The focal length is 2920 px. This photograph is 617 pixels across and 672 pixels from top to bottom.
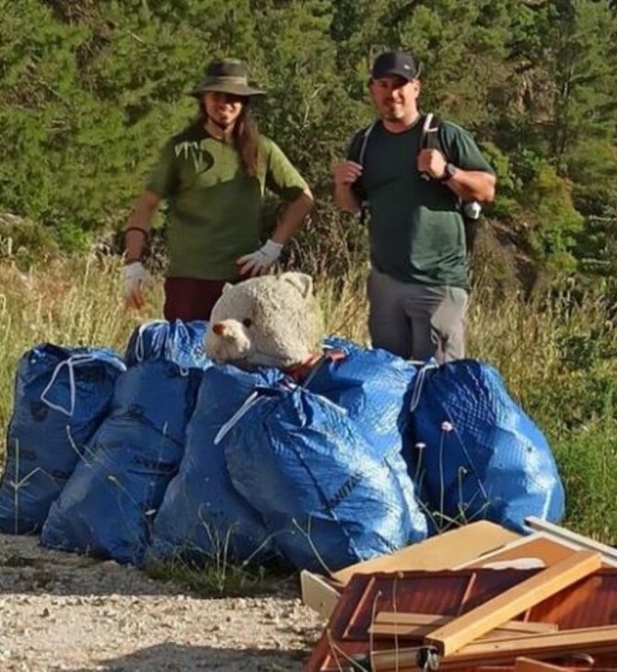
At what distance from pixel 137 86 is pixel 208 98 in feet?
86.5

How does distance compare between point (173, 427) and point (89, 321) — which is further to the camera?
point (89, 321)

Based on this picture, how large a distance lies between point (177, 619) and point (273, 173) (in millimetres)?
3276

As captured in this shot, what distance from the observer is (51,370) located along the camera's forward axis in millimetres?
10555

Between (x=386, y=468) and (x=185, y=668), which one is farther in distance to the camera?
(x=386, y=468)

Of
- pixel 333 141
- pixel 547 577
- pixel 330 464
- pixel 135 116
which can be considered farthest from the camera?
pixel 333 141

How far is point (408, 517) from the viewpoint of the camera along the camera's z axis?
918cm

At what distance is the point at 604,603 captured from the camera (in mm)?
6738

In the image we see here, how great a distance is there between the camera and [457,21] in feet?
247

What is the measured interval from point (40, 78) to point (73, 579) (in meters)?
25.0

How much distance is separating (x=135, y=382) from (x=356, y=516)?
1.52 m

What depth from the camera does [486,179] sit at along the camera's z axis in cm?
1047

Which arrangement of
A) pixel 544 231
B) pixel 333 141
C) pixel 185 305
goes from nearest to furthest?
pixel 185 305
pixel 333 141
pixel 544 231

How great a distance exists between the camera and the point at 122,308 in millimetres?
15875

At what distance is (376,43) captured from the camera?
65000 millimetres

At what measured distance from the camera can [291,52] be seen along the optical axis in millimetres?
52812

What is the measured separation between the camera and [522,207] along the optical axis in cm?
7956

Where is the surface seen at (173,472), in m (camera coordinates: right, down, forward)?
(-0.45, 0.46, 9.80)

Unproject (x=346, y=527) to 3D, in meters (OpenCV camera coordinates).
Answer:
(0.12, 0.58, 8.81)

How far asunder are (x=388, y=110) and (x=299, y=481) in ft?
7.52

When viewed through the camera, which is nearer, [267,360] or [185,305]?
[267,360]

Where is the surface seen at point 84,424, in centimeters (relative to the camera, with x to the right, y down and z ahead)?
(-80, 32, 1043)

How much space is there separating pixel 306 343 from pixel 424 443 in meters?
0.61
